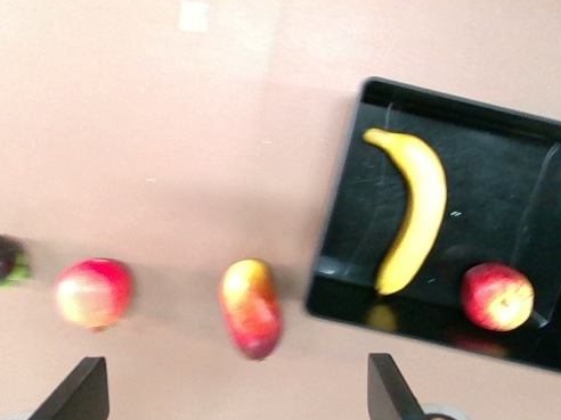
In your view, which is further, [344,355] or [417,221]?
[344,355]

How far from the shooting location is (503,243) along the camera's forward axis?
0.532 m

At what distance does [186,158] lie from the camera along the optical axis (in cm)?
51.3

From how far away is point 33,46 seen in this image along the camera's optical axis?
0.485m

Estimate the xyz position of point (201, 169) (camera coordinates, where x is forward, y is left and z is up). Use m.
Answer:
(0.516, 0.093, 0.048)

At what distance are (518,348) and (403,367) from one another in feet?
0.466

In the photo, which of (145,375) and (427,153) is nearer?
(427,153)

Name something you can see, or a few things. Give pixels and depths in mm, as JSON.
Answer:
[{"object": "banana", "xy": [409, 210], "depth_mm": 520}, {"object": "round red fruit", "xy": [95, 290], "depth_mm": 493}, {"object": "oval red-and-yellow fruit", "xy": [252, 307], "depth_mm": 500}, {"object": "apple", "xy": [496, 296], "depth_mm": 481}]

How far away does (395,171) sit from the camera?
20.30 inches

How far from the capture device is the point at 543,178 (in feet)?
1.681

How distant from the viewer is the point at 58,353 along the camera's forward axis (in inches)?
22.63

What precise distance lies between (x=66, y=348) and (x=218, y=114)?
0.366 m

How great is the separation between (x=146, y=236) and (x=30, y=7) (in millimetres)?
290

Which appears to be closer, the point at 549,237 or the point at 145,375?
the point at 549,237

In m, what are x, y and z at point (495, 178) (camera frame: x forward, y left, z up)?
(0.514, -0.248, 0.037)

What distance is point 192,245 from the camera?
0.538 m

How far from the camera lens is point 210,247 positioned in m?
0.538

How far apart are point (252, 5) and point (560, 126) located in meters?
0.332
